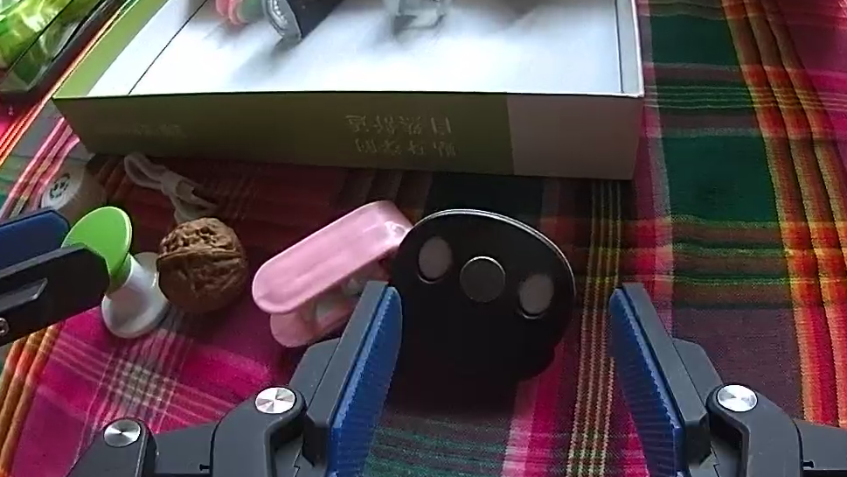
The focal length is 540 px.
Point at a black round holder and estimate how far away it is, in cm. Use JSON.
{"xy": [486, 290], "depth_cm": 12.2}
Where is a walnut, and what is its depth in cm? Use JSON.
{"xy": [204, 270], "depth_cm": 13.7}
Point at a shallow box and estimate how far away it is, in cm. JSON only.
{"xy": [350, 96], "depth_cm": 15.5}
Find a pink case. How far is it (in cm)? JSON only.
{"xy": [302, 285], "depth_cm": 12.7}
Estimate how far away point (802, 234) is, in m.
0.148
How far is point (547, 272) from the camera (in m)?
0.129
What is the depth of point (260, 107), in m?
0.164
